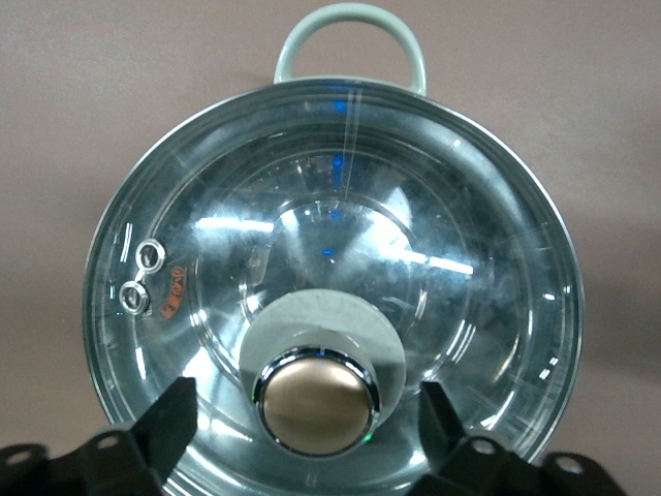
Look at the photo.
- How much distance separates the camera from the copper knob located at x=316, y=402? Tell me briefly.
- Roughly 13.1 cm from the viewpoint.
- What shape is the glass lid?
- The glass lid is round.
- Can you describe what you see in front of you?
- I see a pot with a pale green handle, covered by a clear glass lid with a gold-topped knob, on a plain brownish surface, with my black gripper fingers at the bottom of the view.
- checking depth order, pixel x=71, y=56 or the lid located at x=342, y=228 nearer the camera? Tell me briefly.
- The lid located at x=342, y=228 is the nearer one.
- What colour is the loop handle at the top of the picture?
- Pale green
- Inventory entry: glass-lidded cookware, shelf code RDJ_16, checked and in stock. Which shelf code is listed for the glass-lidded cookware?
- The listed shelf code is RDJ_16.
